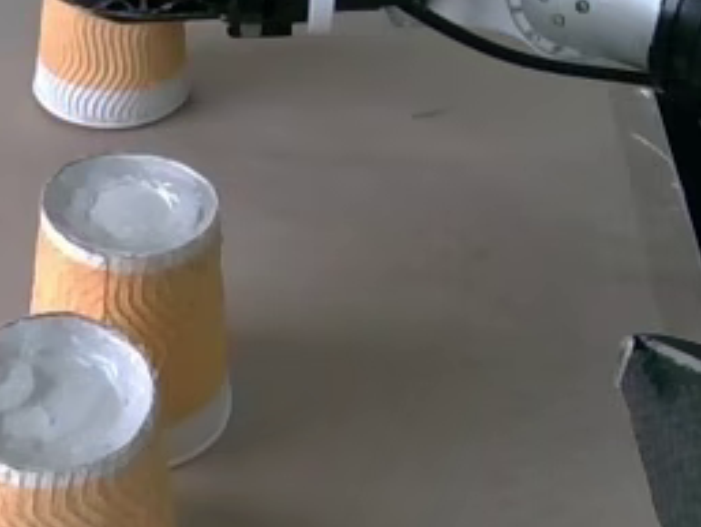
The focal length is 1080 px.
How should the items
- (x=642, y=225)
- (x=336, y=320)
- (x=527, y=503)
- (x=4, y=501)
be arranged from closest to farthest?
(x=4, y=501) → (x=527, y=503) → (x=336, y=320) → (x=642, y=225)

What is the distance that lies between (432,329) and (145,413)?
6.87 inches

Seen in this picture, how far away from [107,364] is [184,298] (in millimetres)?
53

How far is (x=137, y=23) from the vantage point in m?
0.449

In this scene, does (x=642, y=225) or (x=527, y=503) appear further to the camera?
(x=642, y=225)

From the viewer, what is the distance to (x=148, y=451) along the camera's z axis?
268 mm

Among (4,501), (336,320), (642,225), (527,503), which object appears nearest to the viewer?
(4,501)

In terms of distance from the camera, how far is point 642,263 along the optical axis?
0.468 metres

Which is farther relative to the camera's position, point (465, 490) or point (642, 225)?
point (642, 225)

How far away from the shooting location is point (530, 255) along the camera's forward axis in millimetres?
463

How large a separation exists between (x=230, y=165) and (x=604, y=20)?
0.525 ft

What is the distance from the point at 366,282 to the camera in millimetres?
435

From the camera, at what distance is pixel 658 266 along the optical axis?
0.467 m

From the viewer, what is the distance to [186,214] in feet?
1.064

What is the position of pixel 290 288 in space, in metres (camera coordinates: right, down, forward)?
(-0.024, 0.010, 0.425)

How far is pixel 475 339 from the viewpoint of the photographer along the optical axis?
1.377 ft

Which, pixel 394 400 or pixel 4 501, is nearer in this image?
pixel 4 501

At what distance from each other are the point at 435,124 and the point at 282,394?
19.2 centimetres

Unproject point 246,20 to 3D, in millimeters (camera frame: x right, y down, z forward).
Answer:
(-42, -97, 440)

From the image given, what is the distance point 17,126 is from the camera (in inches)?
18.94

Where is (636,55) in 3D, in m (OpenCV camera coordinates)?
(0.104, -0.077, 0.436)

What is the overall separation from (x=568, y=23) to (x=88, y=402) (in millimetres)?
258

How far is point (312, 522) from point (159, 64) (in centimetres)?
22.6
